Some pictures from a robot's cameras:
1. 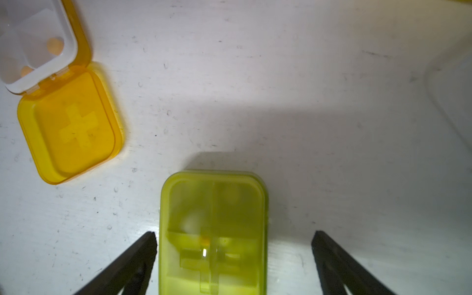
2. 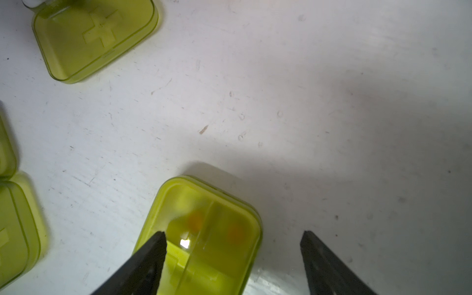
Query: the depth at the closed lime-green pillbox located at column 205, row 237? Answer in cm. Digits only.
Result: 9.8
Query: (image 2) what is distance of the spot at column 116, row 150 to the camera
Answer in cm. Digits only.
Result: 12.9
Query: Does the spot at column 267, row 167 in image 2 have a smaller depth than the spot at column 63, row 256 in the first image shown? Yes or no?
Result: Yes.
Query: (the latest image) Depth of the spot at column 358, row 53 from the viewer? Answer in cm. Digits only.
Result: 11.6
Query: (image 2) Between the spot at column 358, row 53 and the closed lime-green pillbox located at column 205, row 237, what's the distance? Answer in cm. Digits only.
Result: 15.4
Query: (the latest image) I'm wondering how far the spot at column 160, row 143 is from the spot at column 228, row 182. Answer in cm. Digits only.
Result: 5.9
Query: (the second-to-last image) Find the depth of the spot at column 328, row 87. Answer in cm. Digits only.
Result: 11.5
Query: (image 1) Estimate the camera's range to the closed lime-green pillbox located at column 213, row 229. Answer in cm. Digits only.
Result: 10.7
